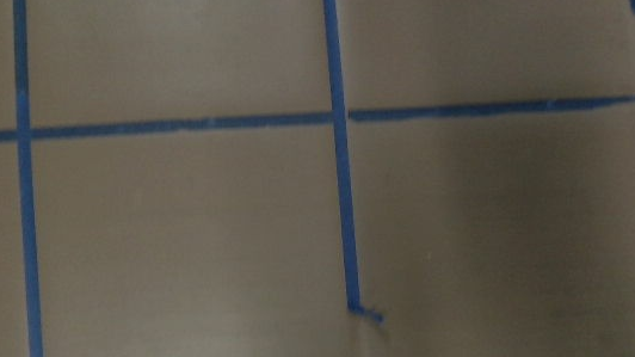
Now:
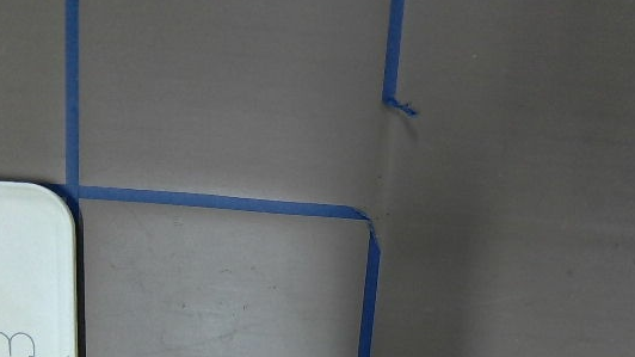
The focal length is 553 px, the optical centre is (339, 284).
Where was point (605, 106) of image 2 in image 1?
[564, 279]
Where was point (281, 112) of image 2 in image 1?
[250, 332]
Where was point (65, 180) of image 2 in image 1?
out of view
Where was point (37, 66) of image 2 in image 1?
[0, 323]
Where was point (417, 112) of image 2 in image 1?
[384, 314]
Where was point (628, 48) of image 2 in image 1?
[572, 223]
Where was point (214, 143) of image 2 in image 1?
out of view
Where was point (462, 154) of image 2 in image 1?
[435, 345]
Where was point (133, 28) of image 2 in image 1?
[94, 274]
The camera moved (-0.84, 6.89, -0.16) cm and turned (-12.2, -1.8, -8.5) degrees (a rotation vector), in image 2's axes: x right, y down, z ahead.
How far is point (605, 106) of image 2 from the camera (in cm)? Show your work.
Match in image 1: (564, 279)
Lens distortion: small
Without the rotation = (564, 279) rotated by (12.2, 1.8, 8.5) degrees = (596, 195)
Disparity in y = 195 - 106 = 89 px
Pixels from centre = 195 - 284 = -89 px
Depth = (focal length · move down - pixels from centre · move ahead) / disparity = (553 · 6.89 - (-89) · (-0.16)) / 89 = (3810.17 - 14.24) / 89 = 3795.93 / 89 = 42.7 cm
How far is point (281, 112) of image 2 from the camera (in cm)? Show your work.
Match in image 1: (250, 332)
Lens distortion: small
Without the rotation = (250, 332) rotated by (12.2, 1.8, 8.5) degrees = (270, 202)
Disparity in y = 202 - 112 = 90 px
Pixels from centre = 202 - 284 = -82 px
Depth = (focal length · move down - pixels from centre · move ahead) / disparity = (553 · 6.89 - (-82) · (-0.16)) / 90 = (3810.17 - 13.12) / 90 = 3797.05 / 90 = 42.2 cm
